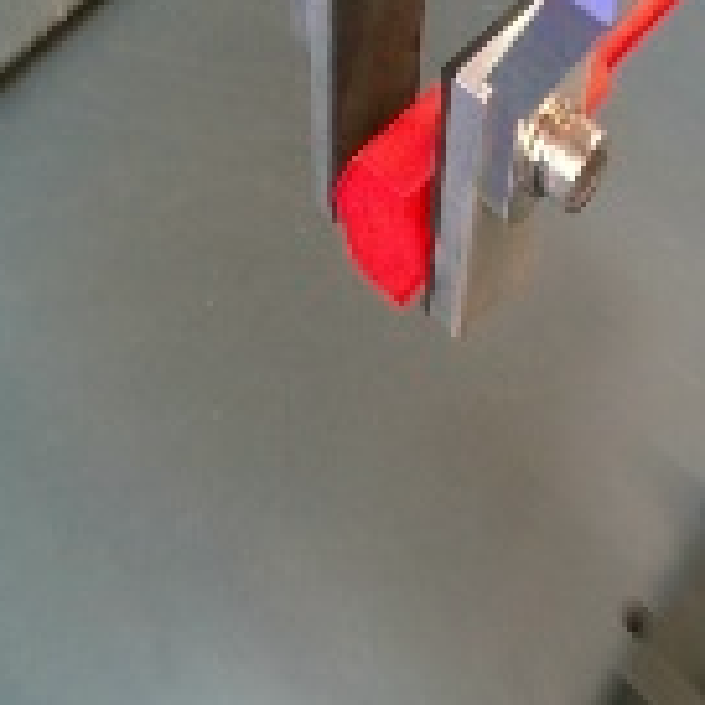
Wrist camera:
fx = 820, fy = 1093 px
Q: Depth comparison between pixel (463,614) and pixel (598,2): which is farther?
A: pixel (463,614)
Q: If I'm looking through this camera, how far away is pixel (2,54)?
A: 312 mm
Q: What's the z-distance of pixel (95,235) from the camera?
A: 281 mm
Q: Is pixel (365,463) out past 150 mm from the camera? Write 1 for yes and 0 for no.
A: 1
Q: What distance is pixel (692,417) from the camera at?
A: 232 mm
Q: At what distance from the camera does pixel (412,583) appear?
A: 216 mm
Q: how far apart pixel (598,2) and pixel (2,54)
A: 271 mm
